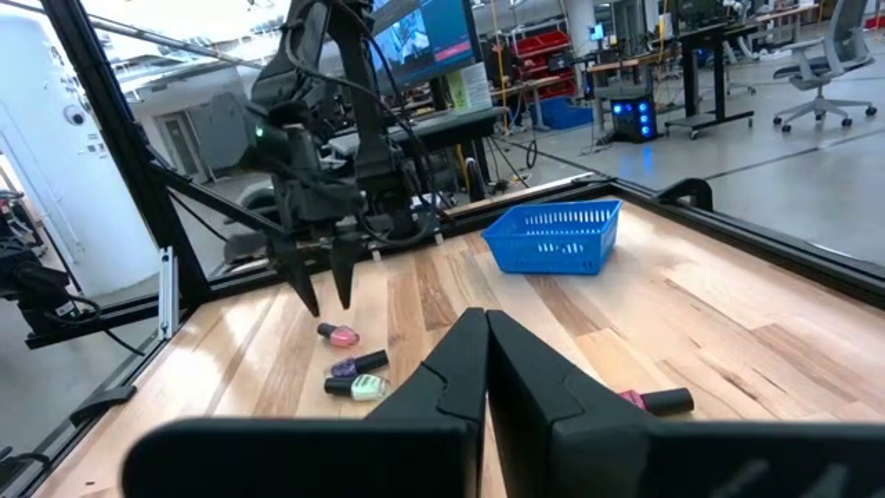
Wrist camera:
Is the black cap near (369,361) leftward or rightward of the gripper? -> Left.
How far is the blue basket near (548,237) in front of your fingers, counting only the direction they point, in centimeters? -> 39.7 centimeters.
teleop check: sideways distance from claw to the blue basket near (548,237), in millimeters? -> 109 millimeters right.
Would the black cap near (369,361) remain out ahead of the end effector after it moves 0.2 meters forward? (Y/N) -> Y.
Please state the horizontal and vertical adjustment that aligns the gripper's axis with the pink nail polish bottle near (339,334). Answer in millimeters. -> 132 millimeters left, 213 millimeters down.
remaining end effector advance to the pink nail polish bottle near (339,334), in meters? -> 0.348 meters.
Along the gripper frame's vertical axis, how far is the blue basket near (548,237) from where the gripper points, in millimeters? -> 113 millimeters down.
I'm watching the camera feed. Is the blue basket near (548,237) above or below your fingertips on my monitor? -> Above.
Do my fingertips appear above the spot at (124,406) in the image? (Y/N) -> Y.
